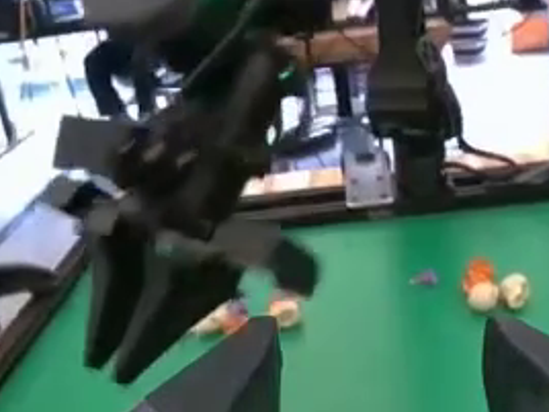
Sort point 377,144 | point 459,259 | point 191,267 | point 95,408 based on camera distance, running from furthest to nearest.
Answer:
point 377,144 > point 459,259 > point 95,408 > point 191,267

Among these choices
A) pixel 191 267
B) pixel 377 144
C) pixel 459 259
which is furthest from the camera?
pixel 377 144

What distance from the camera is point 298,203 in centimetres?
76.2

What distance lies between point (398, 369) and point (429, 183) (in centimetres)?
28.6

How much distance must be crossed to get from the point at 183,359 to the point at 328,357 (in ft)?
0.377

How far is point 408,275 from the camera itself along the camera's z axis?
23.09 inches

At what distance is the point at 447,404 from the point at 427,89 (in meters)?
0.334

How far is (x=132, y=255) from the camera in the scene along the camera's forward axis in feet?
1.254

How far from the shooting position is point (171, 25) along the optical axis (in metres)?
0.337

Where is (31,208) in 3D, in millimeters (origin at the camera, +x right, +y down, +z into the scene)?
(-1144, 14, 3231)

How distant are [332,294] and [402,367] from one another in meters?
0.125

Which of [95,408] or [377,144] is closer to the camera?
[95,408]

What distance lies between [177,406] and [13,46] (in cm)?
419.4

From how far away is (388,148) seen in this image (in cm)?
78.8

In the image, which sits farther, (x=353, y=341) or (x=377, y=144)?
(x=377, y=144)

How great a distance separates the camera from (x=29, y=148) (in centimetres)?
406.8

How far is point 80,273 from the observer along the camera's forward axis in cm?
68.6

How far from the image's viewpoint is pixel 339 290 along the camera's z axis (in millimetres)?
582

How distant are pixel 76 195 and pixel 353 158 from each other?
17.83 inches

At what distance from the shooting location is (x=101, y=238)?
1.244ft

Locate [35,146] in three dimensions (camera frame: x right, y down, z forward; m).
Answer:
(-1.414, -0.349, 4.076)

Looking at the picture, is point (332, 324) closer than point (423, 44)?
Yes

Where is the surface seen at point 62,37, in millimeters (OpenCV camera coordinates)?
(-1174, -932, 3822)
